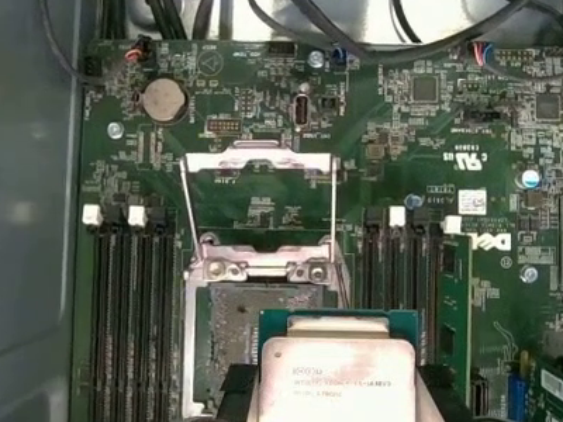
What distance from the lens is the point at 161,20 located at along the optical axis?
274 millimetres

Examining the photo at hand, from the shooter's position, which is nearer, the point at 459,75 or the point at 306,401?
the point at 306,401

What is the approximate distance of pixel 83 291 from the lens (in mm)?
267

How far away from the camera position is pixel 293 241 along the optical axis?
26.2 centimetres

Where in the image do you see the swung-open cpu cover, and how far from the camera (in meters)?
[259,165], 0.257 meters

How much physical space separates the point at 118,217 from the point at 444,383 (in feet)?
0.529

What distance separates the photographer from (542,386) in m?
0.227

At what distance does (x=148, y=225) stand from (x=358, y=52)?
0.121 meters

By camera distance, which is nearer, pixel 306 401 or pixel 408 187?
pixel 306 401

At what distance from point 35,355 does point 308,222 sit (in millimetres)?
129

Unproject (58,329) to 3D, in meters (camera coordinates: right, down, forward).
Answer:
(-0.100, 0.053, 0.258)

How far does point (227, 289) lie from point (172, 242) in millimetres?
33

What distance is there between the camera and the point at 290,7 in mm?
275

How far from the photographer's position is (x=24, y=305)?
0.229 metres

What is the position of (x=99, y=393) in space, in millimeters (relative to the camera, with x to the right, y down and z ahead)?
(-83, 83, 265)

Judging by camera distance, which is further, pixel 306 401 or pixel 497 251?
pixel 497 251

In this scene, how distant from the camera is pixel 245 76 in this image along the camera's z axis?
263mm

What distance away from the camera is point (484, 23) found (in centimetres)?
24.4
